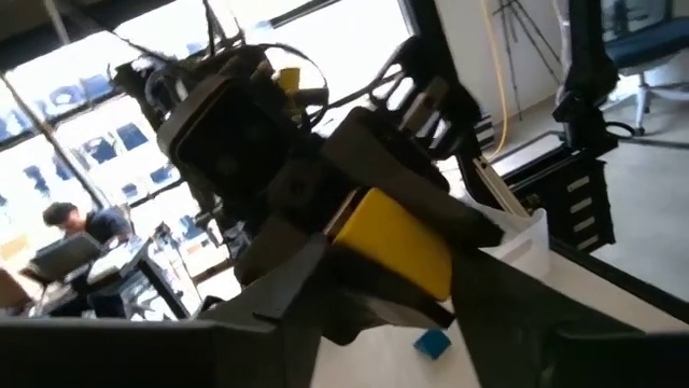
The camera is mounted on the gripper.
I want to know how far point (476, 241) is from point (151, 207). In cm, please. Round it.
320cm
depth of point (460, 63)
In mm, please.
2823mm
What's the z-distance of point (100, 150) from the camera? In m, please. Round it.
2.70m
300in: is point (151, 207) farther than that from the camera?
no
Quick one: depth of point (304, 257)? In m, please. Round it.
0.09m
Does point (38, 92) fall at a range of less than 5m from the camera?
yes
